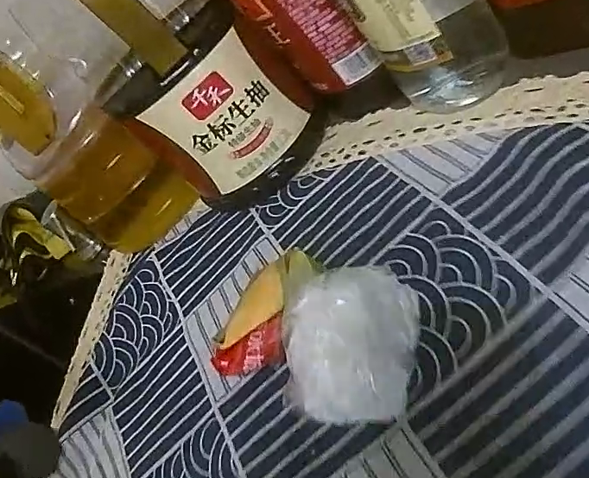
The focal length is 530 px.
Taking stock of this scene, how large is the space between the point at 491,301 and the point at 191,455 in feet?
0.535

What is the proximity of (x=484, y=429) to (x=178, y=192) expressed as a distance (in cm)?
28.4

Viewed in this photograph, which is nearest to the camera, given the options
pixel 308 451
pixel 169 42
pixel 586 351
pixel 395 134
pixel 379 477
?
pixel 586 351

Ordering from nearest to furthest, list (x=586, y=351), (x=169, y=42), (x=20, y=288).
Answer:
(x=586, y=351)
(x=169, y=42)
(x=20, y=288)

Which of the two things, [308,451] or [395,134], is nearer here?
[308,451]

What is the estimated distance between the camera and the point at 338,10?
0.269 metres

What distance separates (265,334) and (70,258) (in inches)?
14.29

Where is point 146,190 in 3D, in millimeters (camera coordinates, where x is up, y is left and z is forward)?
(38, 107, 376)

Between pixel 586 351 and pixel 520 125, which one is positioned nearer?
pixel 586 351

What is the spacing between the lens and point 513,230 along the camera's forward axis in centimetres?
20.4

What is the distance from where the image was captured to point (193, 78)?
0.271 metres

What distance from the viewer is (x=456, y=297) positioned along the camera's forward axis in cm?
20.3

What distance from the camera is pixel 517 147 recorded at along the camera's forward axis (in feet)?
0.743

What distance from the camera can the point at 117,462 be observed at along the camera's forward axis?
28.3 cm

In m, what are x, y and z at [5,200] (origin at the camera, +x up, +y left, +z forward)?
(0.072, 0.403, 0.665)

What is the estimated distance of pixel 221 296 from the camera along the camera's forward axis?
303mm

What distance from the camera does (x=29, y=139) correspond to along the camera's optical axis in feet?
1.048

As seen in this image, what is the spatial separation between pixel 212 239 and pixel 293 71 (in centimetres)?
11.8

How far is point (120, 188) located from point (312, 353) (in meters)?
0.240

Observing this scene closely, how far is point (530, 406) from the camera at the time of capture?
0.517 feet

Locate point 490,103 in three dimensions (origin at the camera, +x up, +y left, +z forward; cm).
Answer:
(7.3, -9.8, 25.5)

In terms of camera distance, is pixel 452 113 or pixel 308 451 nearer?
pixel 308 451

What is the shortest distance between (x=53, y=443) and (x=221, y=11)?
233 millimetres
